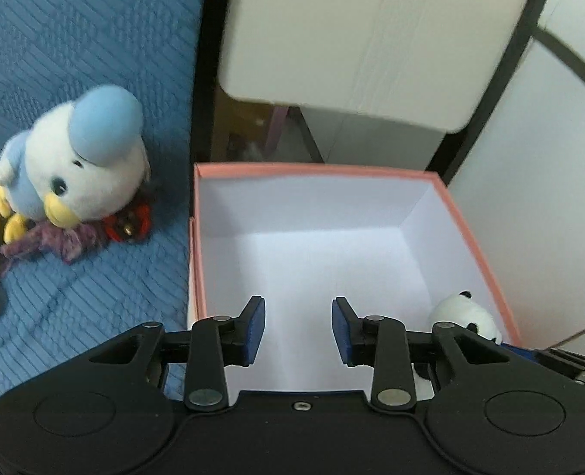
At which pixel can you see the blue-capped duck plush, and how far away, in cm? If something is missing from the image, reply "missing". (83, 161), 21.7 cm
which one closer to camera, point (169, 43) or point (394, 108)? point (169, 43)
Give the pixel coordinates of a blue quilt. If something is missing from the image, reply "missing". (66, 41)
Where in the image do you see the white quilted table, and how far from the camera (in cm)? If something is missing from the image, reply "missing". missing
Estimate the distance from the camera to point (151, 105). Answer in cm. Leave out the unit. 29.4
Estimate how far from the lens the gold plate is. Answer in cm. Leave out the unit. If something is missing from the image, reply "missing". missing
